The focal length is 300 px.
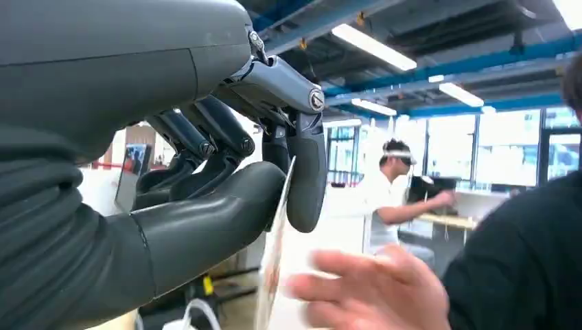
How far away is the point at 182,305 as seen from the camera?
1.698 ft

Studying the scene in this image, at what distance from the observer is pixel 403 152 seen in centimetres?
189.7

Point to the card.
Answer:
[274,262]
